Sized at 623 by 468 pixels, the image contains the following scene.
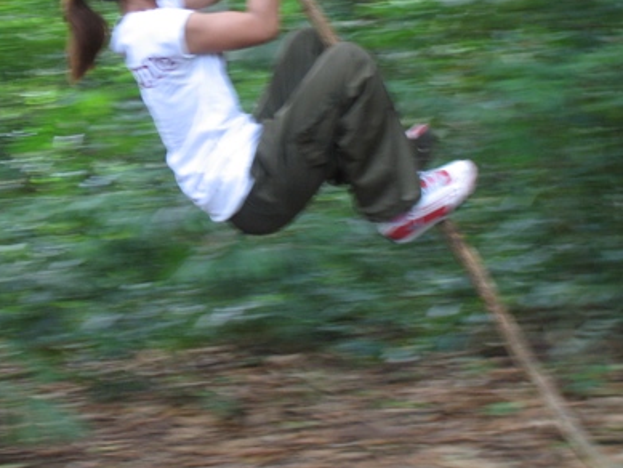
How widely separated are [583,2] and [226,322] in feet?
6.71

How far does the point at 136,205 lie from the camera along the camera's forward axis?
5445 millimetres

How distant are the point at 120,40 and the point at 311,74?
23.0 inches

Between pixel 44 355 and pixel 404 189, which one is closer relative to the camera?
pixel 404 189

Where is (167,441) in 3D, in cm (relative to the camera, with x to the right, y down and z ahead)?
(-57, 82, 530)

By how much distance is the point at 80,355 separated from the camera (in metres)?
5.91

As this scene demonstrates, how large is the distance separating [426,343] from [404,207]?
212 cm

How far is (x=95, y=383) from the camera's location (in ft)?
19.2

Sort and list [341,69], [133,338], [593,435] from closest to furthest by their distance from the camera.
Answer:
[341,69]
[593,435]
[133,338]

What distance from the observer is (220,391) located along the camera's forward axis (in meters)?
5.74

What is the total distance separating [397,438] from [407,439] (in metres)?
0.05

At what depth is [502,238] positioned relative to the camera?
5.55m

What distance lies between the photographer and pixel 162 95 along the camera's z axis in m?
3.99

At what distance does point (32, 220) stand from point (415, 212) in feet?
6.74

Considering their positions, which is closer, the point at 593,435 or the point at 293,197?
the point at 293,197

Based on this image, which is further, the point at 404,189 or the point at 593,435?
the point at 593,435

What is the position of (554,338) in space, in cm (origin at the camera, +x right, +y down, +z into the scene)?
(101, 43, 555)

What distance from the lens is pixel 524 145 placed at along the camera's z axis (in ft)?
16.4

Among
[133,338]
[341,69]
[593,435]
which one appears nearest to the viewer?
[341,69]

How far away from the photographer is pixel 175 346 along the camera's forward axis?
19.0ft

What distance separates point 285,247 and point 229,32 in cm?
174

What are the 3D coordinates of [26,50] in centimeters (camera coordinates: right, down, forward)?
(-120, -77, 553)

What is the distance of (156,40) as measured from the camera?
152 inches
